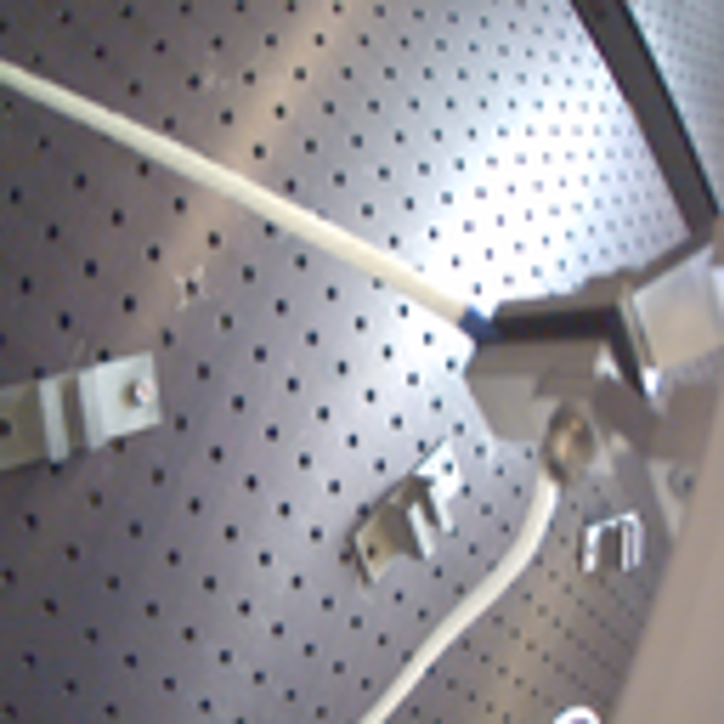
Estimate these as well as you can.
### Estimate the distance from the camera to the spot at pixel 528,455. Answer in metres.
~0.460 m

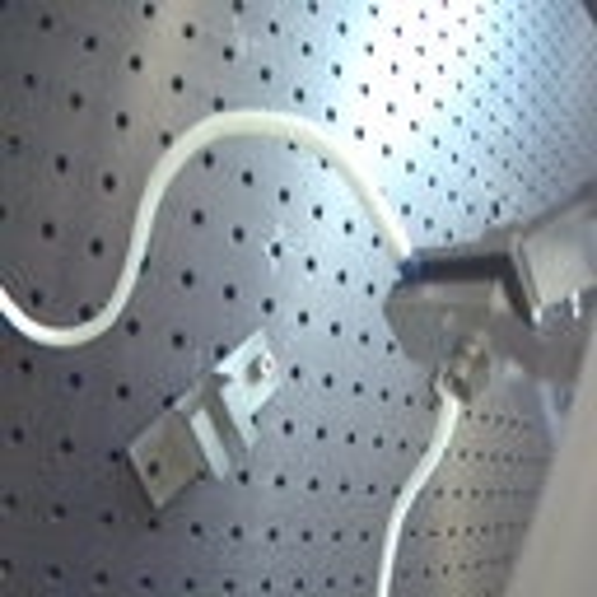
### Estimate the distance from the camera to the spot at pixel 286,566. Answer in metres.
~0.279 m

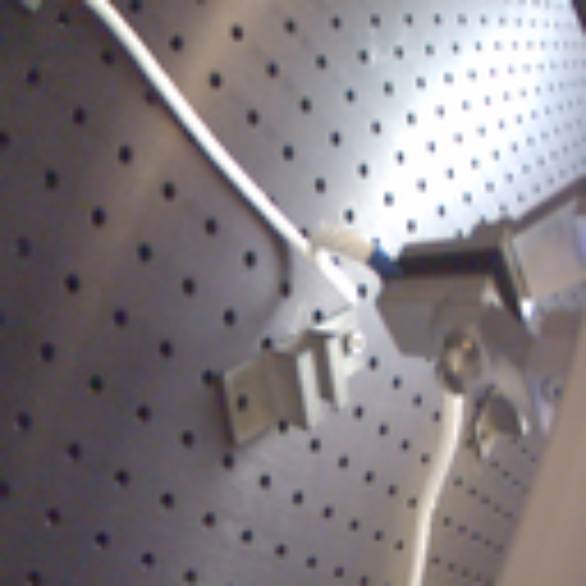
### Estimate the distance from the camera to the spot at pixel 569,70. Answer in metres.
~0.481 m

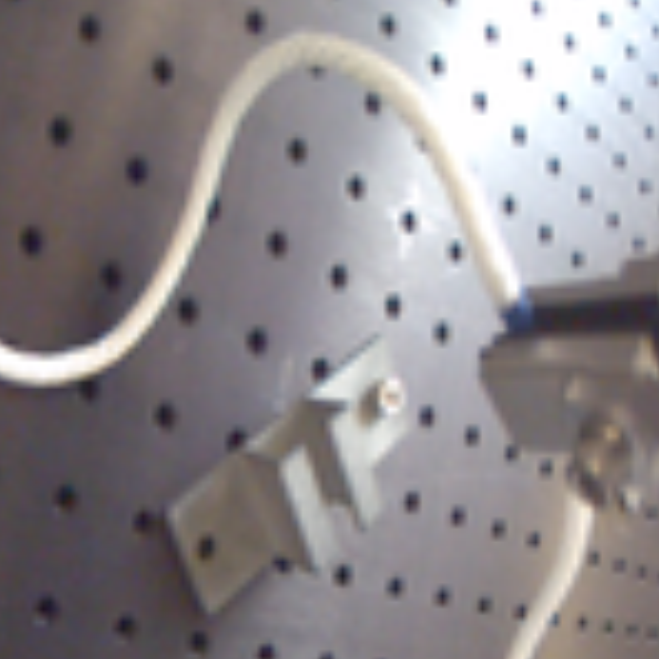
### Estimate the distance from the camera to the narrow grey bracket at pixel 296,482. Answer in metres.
~0.193 m

